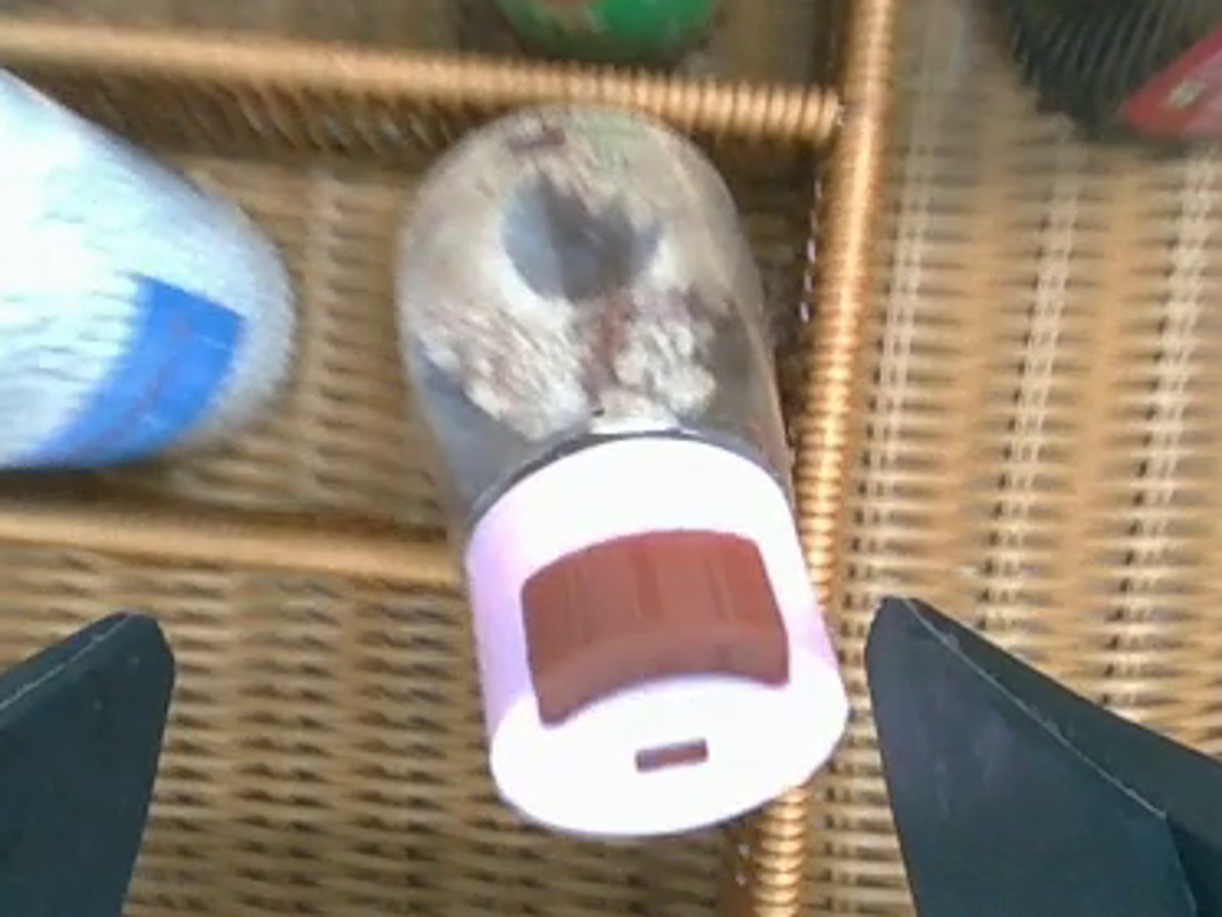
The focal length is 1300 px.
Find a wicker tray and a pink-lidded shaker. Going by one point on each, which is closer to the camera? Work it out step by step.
Wicker tray: at (1148, 412), depth ≈ 26.6 cm
Pink-lidded shaker: at (586, 343), depth ≈ 18.0 cm
Depths: 18.0 < 26.6
Closer: pink-lidded shaker
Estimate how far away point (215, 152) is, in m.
0.274
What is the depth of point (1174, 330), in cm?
26.3
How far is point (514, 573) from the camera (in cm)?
16.8
